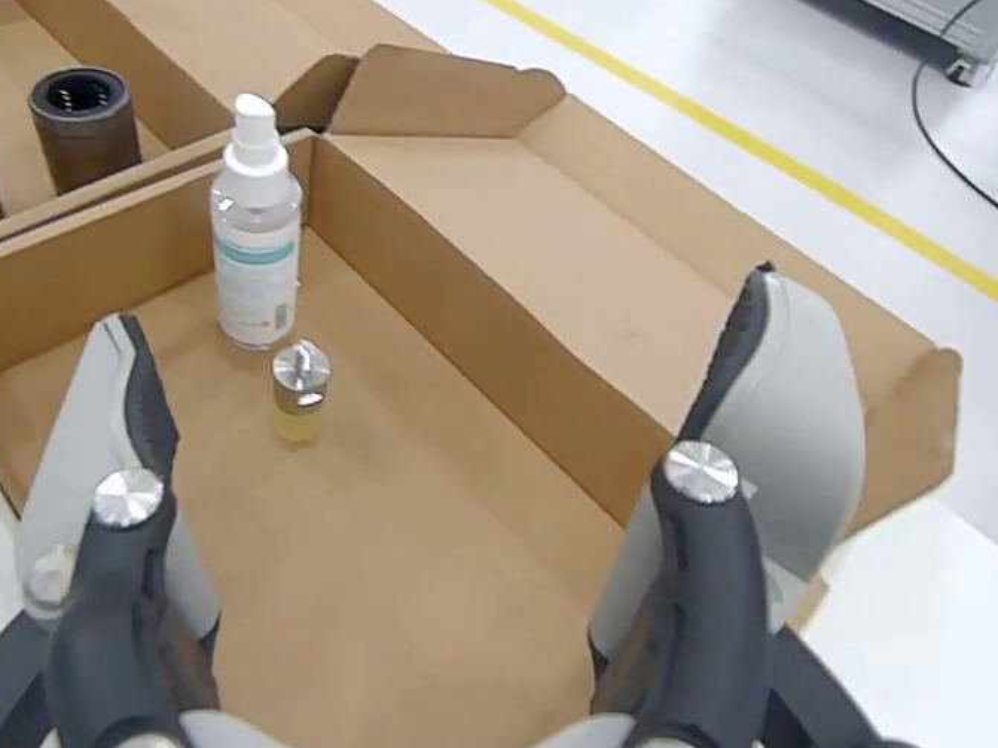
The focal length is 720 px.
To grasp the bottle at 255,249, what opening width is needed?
About 1.5 inches.
